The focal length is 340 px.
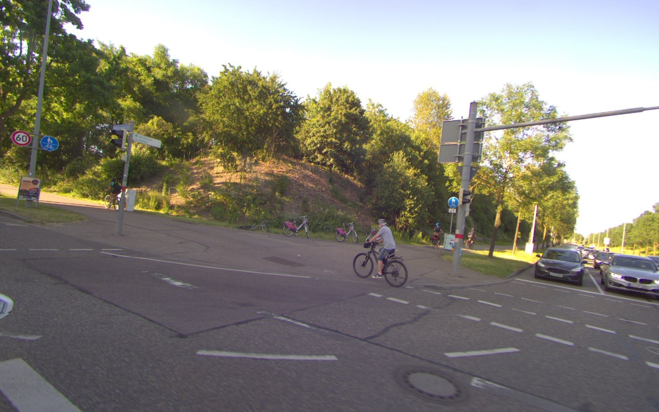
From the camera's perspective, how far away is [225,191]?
73.7 feet

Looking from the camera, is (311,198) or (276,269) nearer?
(276,269)

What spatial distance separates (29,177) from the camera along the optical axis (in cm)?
2837

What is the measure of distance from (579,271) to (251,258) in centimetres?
1361

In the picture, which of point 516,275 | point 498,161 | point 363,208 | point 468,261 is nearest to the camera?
point 516,275

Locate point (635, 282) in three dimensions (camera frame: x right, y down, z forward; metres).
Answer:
(11.50, 2.44, 12.80)

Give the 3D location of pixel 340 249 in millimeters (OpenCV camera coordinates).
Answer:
(434, 1481, 15083)

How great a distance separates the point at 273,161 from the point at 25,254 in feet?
71.0

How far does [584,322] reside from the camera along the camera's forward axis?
23.9 ft

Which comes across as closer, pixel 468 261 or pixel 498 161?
pixel 468 261

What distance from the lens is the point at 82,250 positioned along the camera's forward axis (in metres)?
8.02

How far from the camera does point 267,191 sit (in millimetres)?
24502

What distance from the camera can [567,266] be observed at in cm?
1447

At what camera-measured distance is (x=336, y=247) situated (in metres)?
15.8

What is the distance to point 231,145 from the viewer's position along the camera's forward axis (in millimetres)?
24438

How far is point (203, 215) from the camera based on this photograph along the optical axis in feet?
67.2

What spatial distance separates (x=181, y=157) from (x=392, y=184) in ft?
60.3

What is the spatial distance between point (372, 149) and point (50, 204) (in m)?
30.6

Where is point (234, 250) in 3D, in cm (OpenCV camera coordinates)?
(-314, 112, 1107)

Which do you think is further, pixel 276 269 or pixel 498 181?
pixel 498 181

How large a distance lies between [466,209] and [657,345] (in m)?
6.97

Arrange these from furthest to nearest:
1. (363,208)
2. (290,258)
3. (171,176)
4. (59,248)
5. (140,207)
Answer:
(363,208)
(171,176)
(140,207)
(290,258)
(59,248)

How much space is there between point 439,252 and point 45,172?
3520 cm
